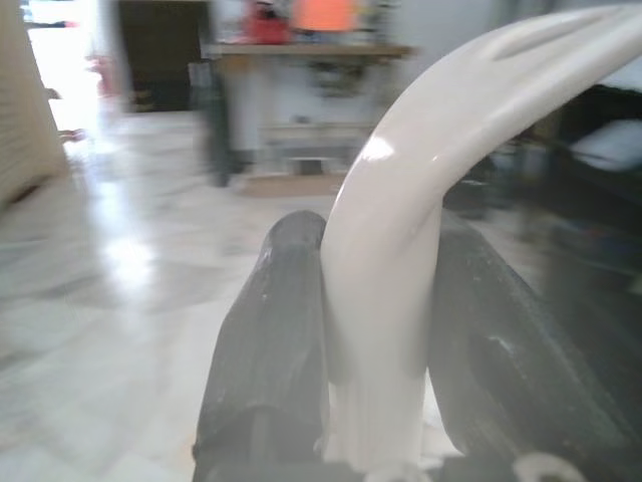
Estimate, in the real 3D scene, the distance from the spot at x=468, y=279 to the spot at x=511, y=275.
The spot at x=511, y=275 lies at a distance from the spot at x=468, y=279 of about 0.8cm.
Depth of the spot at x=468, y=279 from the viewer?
The depth of the spot at x=468, y=279 is 6.2cm.
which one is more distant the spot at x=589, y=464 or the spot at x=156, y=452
In terms of distance to the camera, between the spot at x=589, y=464 and the spot at x=156, y=452 the larger belongs to the spot at x=156, y=452.
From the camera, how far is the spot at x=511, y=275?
The distance from the camera to the spot at x=511, y=275 is 6.5cm.
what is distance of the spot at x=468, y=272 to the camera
Relative to the camera, the spot at x=468, y=272 sits at a depth of 6.3cm.
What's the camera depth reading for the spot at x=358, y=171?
The spot at x=358, y=171 has a depth from the camera of 6.6cm.
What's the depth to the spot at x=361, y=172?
The camera is separated from the spot at x=361, y=172 by 6.5cm.
